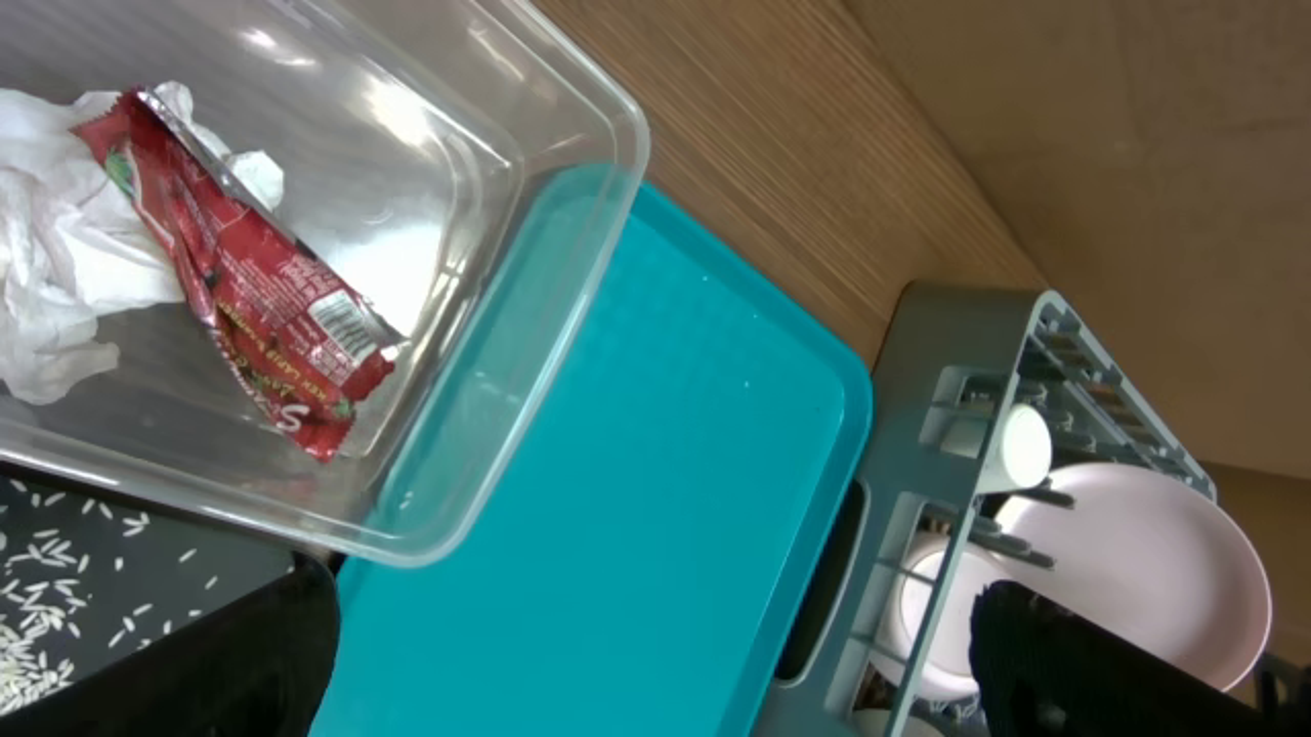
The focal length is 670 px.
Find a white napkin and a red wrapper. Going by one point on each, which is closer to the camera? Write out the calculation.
White napkin: pixel (85, 263), depth ≈ 21.5 cm
Red wrapper: pixel (279, 310), depth ≈ 25.4 cm
Depths: 21.5 < 25.4
Closer to the camera: white napkin
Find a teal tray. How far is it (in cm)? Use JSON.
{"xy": [599, 621], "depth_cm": 38.7}
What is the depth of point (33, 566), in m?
0.239
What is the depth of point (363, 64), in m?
0.282
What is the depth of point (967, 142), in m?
0.532
